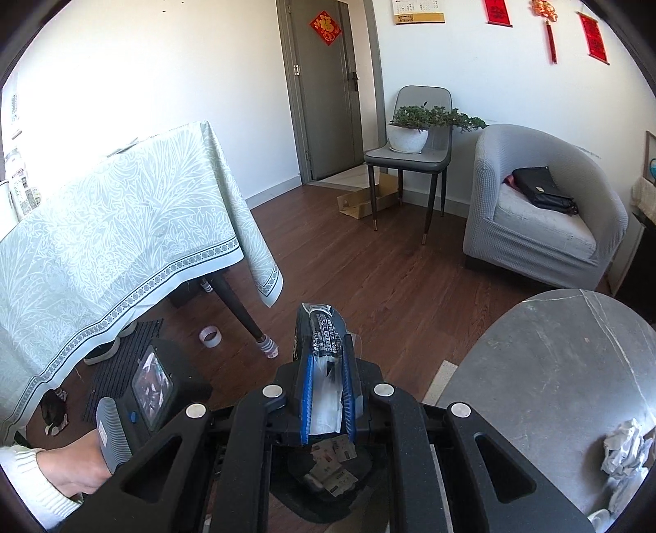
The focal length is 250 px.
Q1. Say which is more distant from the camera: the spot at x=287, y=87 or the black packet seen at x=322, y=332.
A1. spot at x=287, y=87

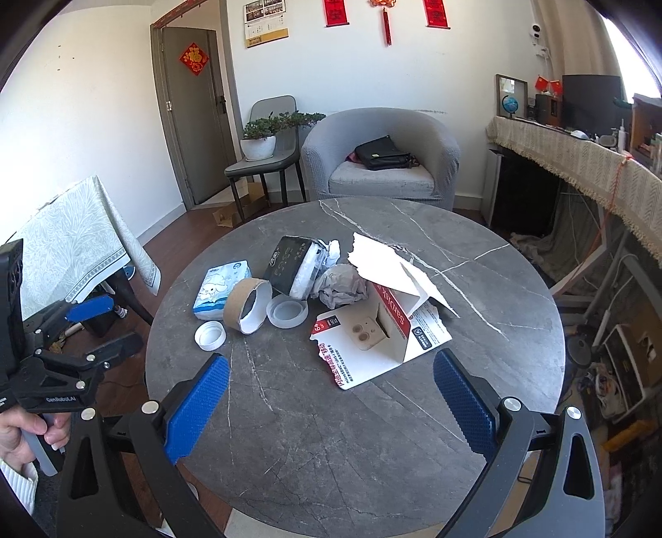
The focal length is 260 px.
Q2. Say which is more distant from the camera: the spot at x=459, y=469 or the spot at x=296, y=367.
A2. spot at x=296, y=367

